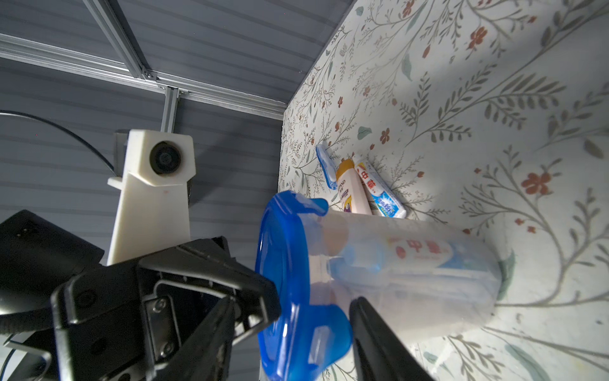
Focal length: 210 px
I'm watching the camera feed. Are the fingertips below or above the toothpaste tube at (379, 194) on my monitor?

In the picture, the fingertips are below the toothpaste tube at (379, 194).

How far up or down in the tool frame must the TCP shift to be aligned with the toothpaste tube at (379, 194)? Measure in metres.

The gripper should go 0.024 metres down.

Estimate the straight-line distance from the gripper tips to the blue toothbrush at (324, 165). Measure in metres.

It measures 0.288 metres.

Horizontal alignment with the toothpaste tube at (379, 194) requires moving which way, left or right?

Right, as far as I can tell.

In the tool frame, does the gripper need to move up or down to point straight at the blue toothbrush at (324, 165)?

The gripper should go down.

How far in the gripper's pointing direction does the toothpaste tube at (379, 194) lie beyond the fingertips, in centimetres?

About 14.4 centimetres, forward only.

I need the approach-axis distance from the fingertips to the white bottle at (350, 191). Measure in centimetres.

About 17.5 centimetres along the axis.

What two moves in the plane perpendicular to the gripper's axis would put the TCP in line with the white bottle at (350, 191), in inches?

It's 2.7 inches to the right and 1.4 inches down in the gripper's frame.

